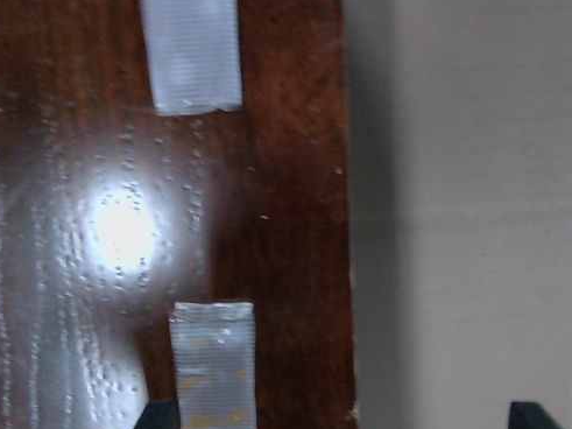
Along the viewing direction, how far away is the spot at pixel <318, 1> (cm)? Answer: 19.1 cm
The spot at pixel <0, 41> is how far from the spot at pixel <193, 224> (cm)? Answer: 9.2 cm
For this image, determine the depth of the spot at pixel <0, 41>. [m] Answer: 0.191 m
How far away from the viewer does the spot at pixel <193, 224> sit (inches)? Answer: 8.1 in
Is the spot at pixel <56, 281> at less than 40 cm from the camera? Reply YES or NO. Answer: YES
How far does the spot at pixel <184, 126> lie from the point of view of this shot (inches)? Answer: 7.8 in
